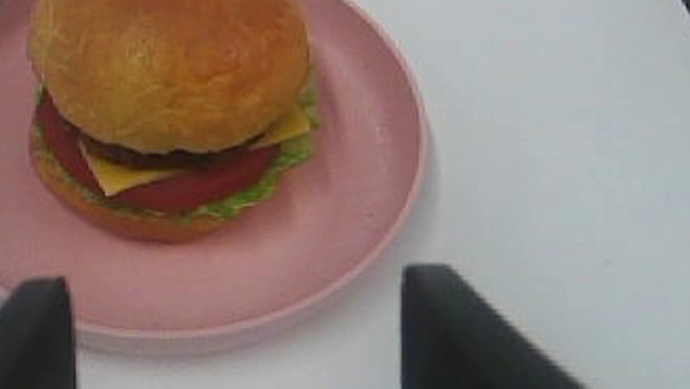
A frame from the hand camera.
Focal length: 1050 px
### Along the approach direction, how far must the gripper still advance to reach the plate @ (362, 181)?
293 mm

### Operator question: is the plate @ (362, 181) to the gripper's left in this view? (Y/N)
N

